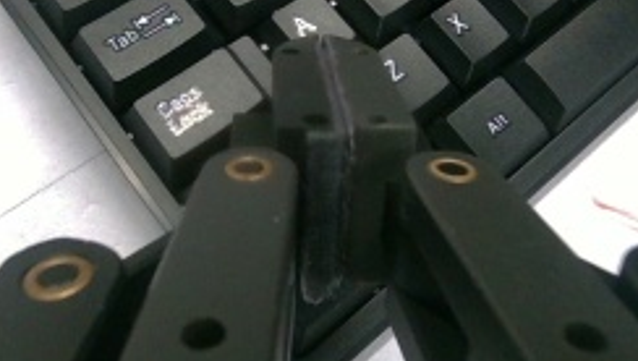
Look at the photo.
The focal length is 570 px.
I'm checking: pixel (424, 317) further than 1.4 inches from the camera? Yes
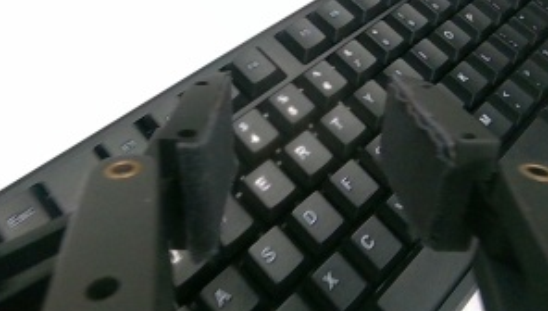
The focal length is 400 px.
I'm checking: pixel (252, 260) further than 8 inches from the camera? No
